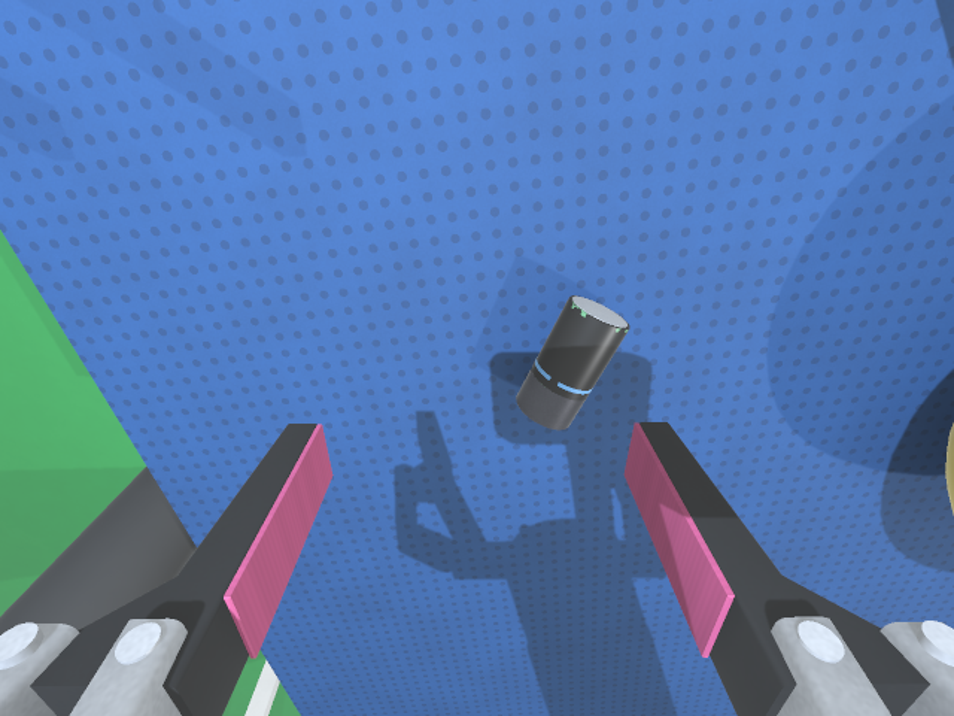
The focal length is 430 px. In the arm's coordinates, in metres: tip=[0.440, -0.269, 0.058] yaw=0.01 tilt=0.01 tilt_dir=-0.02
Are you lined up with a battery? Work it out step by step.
Battery: pixel (571, 363)
Spot straight below the gripper: (474, 307)
Gap right in the image: about 0.037 m
Gap up in the image: about -0.013 m
Image right, in the arm's axes = (cos(yaw), sin(yaw)) = (cos(0.01), sin(0.01)) = (1.000, 0.010)
Image up, in the arm's axes = (-sin(yaw), cos(yaw)) = (-0.010, 1.000)
Move = gap right * image right + gap up * image up = 0.037 * (1.000, 0.010) + (-0.013) * (-0.010, 1.000) = (0.037, -0.013) m
Goal = tip + move = (0.440, -0.269) + (0.037, -0.013) = (0.477, -0.282) m
Length of the move = sqrt(0.037^2 + (-0.013)^2) = 0.039 m
Lined up (within 0.02 m)? 0.039 >= 0.02, so no
